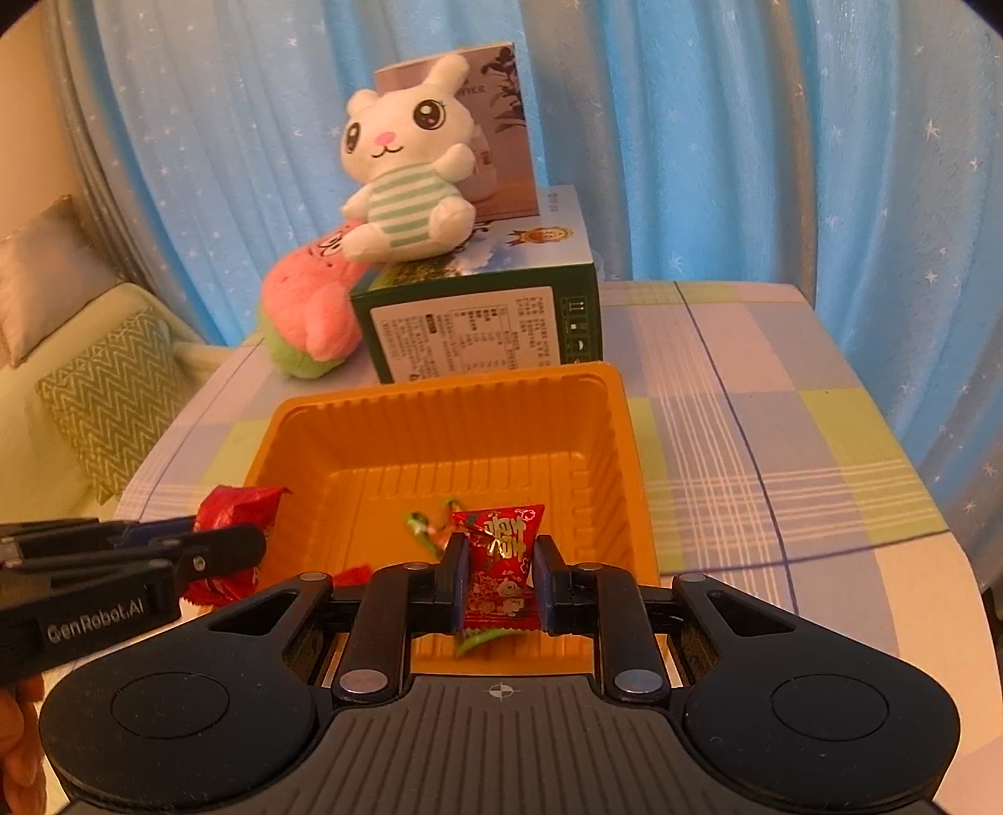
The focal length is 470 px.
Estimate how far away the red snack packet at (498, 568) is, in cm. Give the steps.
Actual size ≈ 3.6 cm
Opposite edges: (498, 508), (498, 627)
Size in the image = 627 − 508 = 119 px
Depth = focal length × actual size / size in the image = 470 × 3.6 / 119 = 14.2 cm
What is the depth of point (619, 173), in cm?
50.0
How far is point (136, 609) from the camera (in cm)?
9.3
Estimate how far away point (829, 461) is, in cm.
30.7
